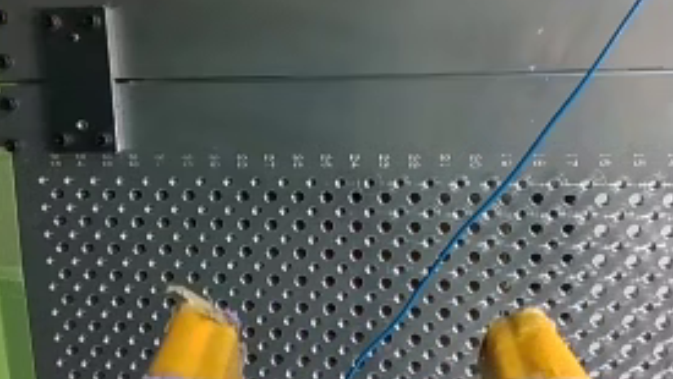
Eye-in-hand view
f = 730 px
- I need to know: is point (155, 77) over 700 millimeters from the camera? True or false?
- False.
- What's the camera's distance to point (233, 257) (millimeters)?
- I'd estimate 522 millimeters.
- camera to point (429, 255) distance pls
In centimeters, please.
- Roughly 49.4 centimeters from the viewpoint.
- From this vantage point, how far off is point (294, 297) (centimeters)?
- I'd estimate 51.8 centimeters.
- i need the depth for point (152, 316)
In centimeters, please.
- I'd say 54.3 centimeters.
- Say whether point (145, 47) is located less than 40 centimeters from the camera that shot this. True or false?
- False.
